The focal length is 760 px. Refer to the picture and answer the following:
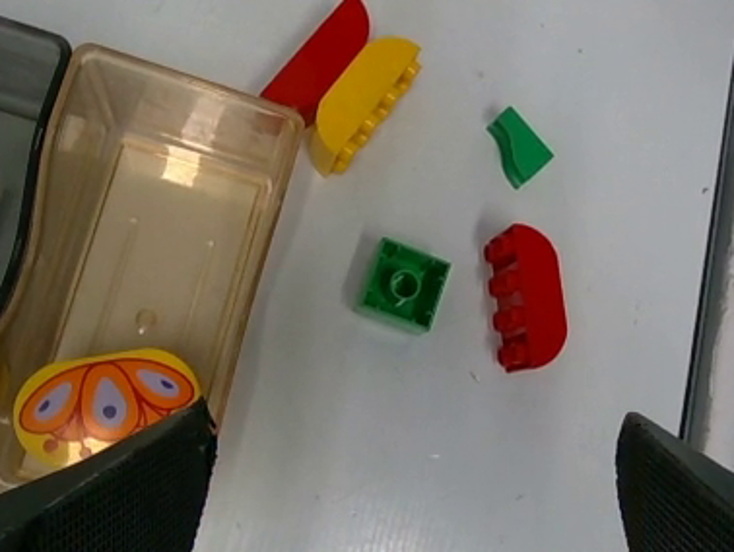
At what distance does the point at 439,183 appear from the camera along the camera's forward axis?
1.178 feet

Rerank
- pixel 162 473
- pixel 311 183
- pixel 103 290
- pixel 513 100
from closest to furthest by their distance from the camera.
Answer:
pixel 162 473 < pixel 103 290 < pixel 311 183 < pixel 513 100

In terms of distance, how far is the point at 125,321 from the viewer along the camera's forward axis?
320 millimetres

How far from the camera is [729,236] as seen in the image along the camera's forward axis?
38.4 centimetres

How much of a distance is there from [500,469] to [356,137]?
160 mm

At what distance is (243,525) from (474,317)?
0.136 metres

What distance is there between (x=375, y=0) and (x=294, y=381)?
0.184 meters

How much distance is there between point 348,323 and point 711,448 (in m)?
0.189

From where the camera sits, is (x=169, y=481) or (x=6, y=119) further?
(x=6, y=119)

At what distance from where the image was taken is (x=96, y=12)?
0.344m

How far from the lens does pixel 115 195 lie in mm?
330

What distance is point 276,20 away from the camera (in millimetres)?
360

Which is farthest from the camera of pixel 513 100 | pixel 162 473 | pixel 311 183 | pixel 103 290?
pixel 513 100

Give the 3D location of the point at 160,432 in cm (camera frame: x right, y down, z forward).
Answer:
(-3.5, 2.6, 13.0)

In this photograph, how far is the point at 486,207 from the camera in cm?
36.1

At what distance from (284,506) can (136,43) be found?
0.208 metres

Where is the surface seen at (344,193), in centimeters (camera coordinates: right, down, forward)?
(-0.9, -3.7, 34.9)

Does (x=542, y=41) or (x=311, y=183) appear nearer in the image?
(x=311, y=183)

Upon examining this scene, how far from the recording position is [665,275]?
1.223ft

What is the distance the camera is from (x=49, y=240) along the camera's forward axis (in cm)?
29.4

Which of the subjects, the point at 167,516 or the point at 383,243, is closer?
the point at 167,516

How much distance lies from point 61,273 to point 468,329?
0.173 meters

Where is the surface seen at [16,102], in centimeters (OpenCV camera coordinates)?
(-14.1, -7.0, 32.7)
